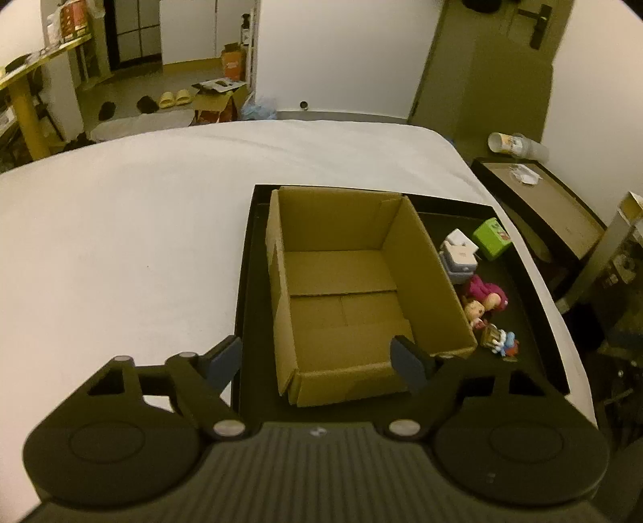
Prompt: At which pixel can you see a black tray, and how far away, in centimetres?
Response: (519,305), 38.6 cm

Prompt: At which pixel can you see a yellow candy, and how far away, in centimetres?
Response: not in view

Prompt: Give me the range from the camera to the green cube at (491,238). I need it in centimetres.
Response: 41.1 cm

